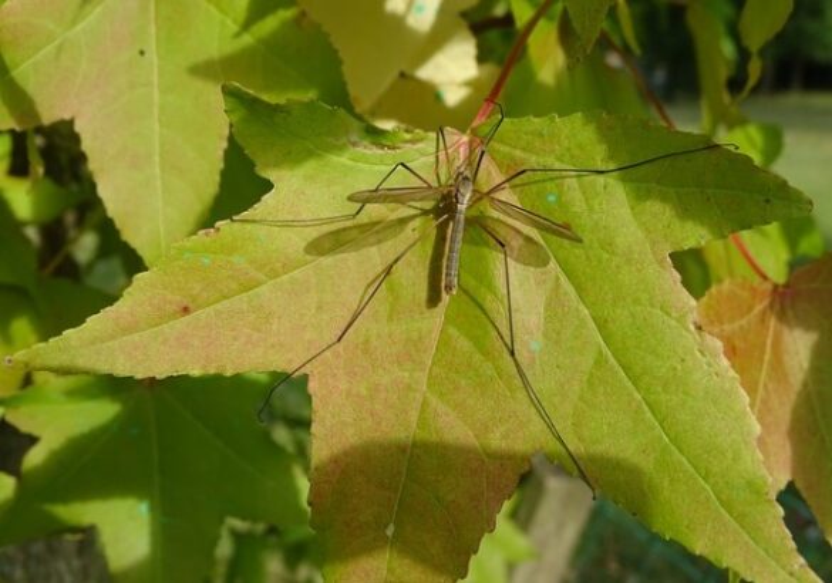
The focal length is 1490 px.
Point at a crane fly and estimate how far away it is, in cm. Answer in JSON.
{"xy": [458, 219], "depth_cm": 21.1}
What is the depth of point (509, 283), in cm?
20.8
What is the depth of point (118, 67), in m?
0.219
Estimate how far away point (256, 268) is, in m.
0.199
